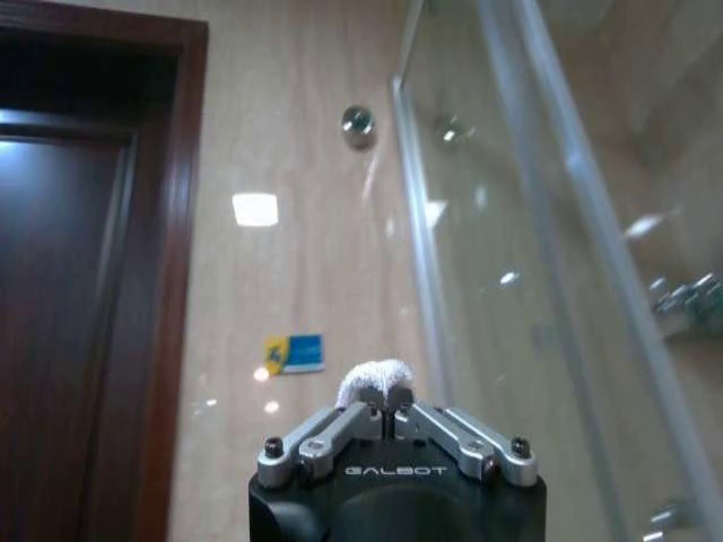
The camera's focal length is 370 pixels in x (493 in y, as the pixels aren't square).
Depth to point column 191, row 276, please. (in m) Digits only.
0.782
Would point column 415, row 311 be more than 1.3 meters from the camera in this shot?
No.
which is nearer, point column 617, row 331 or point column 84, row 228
point column 617, row 331
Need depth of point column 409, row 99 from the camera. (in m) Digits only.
1.033
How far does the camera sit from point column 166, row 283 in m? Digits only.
0.752
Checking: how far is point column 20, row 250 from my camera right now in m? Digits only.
0.824
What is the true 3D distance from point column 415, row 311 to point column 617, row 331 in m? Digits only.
0.506
